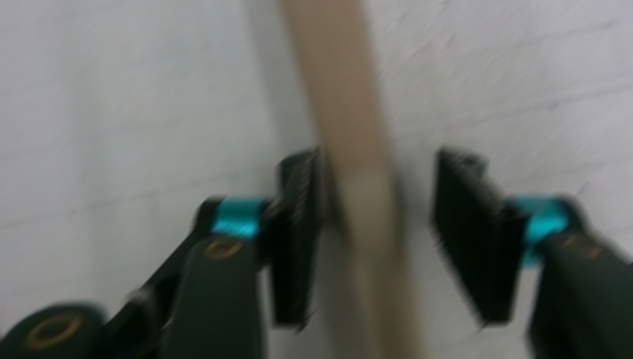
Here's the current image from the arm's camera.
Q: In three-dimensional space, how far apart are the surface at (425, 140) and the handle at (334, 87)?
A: ~3.4 centimetres.
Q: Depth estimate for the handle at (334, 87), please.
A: ~8.8 centimetres.
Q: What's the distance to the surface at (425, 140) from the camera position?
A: ~10.8 centimetres.
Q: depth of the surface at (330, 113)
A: ~8.9 centimetres.
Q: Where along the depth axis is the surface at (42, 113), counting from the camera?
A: ~11.6 centimetres.
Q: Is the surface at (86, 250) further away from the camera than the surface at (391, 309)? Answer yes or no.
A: Yes.
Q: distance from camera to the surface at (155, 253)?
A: ~11.1 centimetres.
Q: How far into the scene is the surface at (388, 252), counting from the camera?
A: ~9.0 centimetres.
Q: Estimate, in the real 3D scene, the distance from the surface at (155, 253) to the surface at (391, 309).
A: ~6.6 centimetres.
